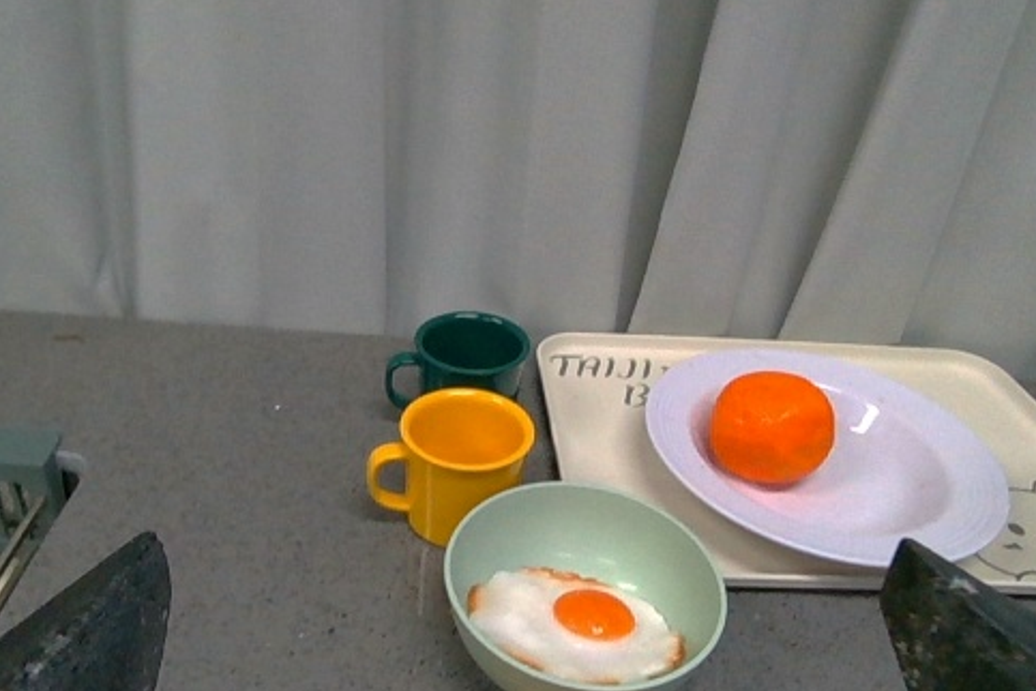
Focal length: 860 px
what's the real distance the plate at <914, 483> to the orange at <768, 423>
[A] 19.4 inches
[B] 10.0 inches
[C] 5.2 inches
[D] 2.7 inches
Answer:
C
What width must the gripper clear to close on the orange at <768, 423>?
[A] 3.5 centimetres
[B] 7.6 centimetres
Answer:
B
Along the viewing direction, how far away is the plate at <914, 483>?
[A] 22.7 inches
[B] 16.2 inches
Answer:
A
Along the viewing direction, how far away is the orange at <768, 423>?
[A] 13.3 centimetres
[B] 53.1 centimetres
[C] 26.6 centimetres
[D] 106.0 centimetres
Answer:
B
